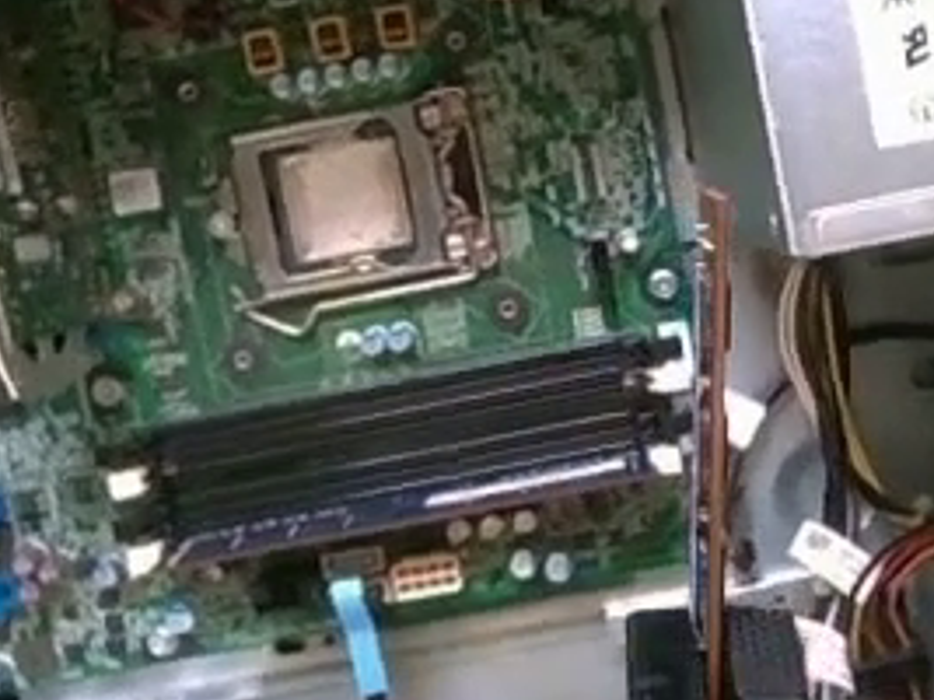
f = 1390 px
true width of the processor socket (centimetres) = 6.6
